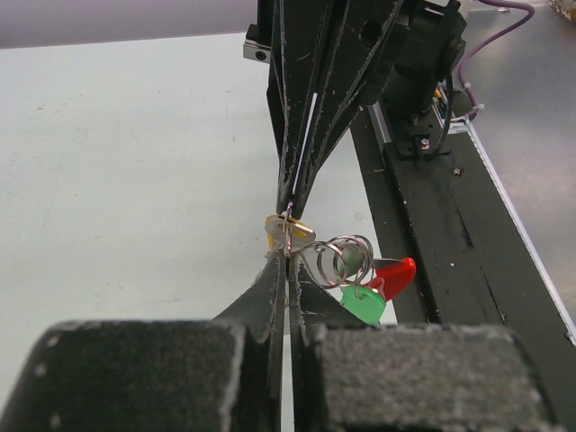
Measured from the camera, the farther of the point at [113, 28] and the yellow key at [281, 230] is the point at [113, 28].
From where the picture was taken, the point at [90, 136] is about fifty centimetres away.
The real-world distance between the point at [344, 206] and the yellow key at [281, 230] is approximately twenty-seven centimetres.
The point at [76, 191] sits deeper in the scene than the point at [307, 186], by twenty-eight centimetres.
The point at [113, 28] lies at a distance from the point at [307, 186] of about seventy centimetres.
